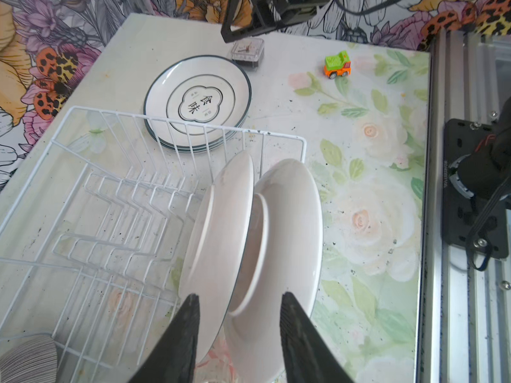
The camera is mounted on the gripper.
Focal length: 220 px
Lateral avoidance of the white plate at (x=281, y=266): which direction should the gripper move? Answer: left
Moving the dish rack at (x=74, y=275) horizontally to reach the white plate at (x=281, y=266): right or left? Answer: right
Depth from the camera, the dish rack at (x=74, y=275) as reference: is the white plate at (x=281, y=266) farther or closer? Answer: closer
